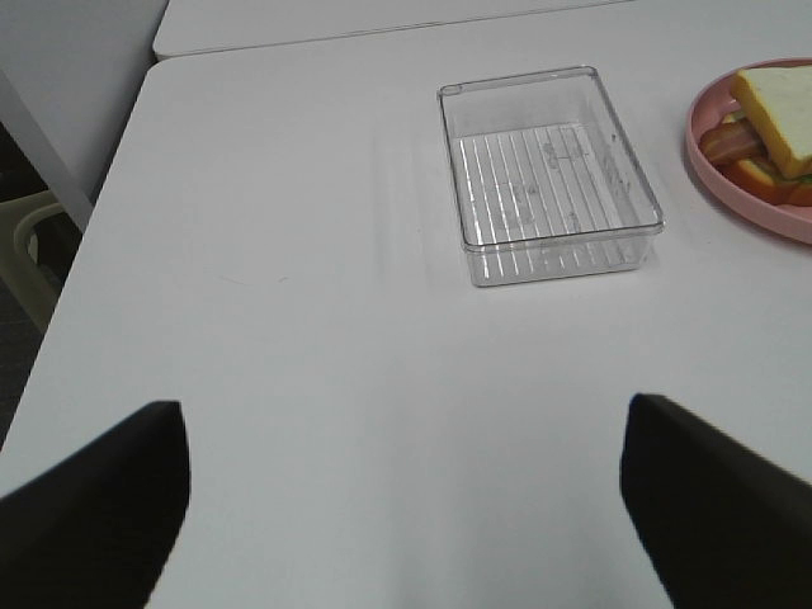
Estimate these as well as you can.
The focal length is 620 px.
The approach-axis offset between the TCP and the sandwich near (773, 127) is 358 mm.
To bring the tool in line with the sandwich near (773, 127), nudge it right.
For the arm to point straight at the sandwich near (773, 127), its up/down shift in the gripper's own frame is 11 mm up.
